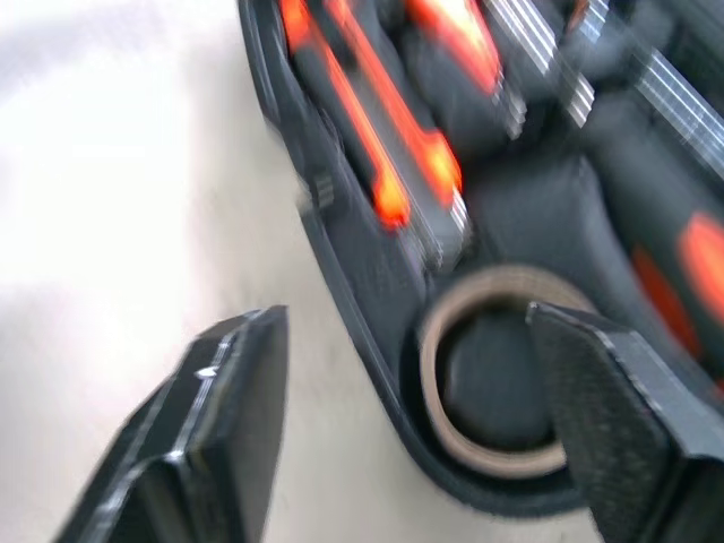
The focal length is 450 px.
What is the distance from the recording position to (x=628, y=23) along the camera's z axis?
0.526 feet

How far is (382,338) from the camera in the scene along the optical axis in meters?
0.142

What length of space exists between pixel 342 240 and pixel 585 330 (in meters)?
0.095

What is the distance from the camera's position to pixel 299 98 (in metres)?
0.190

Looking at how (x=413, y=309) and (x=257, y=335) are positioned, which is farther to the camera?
(x=413, y=309)

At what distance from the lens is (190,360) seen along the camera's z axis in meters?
0.070

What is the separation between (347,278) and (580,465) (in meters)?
0.092

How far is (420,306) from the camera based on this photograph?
147mm

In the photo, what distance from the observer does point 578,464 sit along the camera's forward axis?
0.261 ft

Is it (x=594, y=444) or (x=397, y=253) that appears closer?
(x=594, y=444)

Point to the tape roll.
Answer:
(498, 378)

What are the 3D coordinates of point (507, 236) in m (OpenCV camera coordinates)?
(0.050, -0.012, 0.150)

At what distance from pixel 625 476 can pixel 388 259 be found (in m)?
0.100

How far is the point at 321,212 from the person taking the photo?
0.534ft

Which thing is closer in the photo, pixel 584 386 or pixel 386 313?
pixel 584 386

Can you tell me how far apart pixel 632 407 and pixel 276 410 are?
5.9 cm

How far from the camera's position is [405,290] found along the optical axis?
0.491 ft

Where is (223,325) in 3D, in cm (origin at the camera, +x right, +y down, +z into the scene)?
(-2.5, 1.0, 8.2)
